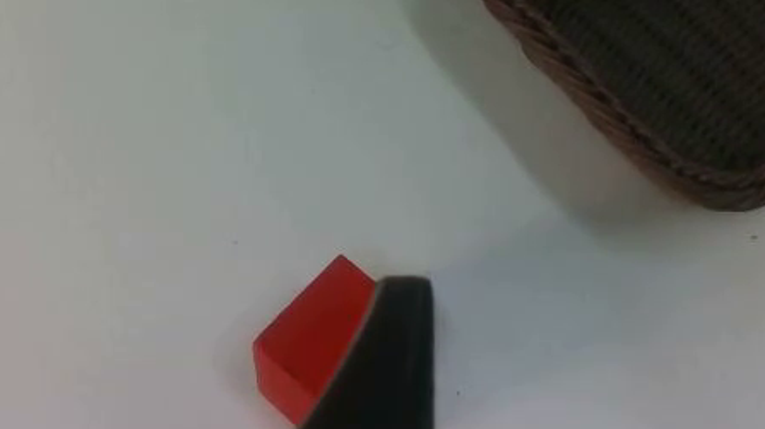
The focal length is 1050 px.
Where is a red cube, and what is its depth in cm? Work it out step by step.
Location: (303, 346)
Edge pixels: (267, 399), (356, 265)
Span in pixels = sqrt((356 - 267)^2 + (399 - 265)^2) = 161 px
Real span: about 6.4 cm
Distance from the camera = focal length * real span / span in pixels = 1050 * 6.4 / 161 = 41.7 cm
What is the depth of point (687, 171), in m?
0.43
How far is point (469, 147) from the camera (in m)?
0.52
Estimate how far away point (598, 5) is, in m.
0.56
